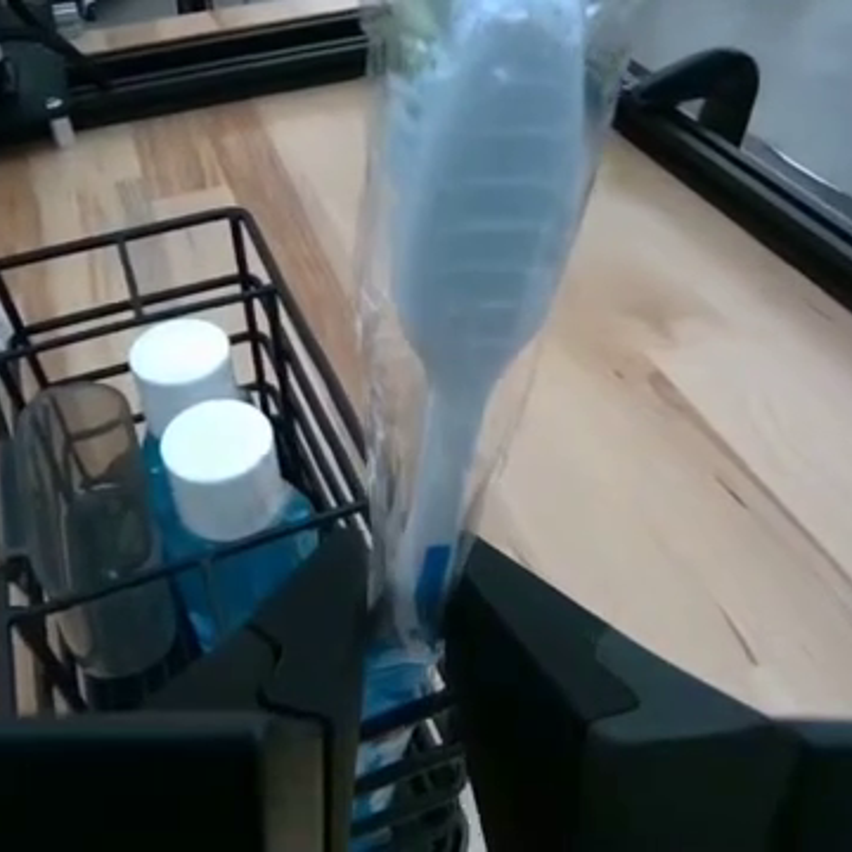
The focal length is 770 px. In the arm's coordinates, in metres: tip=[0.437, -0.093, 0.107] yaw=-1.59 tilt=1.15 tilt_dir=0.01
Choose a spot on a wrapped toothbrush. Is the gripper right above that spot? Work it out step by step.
Wrapped toothbrush: pixel (467, 261)
Where the gripper would land: (401, 840)
Error right in the image ≈ 0.005 m
Error up in the image ≈ -0.007 m (as if seen from straight overhead; perspective puts the point's pixel above the landing spot)
Image right, in the arm's axes = (cos(yaw), sin(yaw)) = (cos(-1.59), sin(-1.59)) = (-0.019, -1.000)
Image up, in the arm's axes = (-sin(yaw), cos(yaw)) = (1.000, -0.019)
Move = error right × image right + error up × image up = 0.005 × (-0.019, -1.000) + (-0.007) × (1.000, -0.019) = (-0.007, -0.005) m
Target = tip + move = (0.437, -0.093) + (-0.007, -0.005) = (0.430, -0.098) m
Distance to move = √((-0.007)² + (-0.005)²) = 0.009 m
Lined up (within 0.02 m)? 0.009 < 0.02, so yes
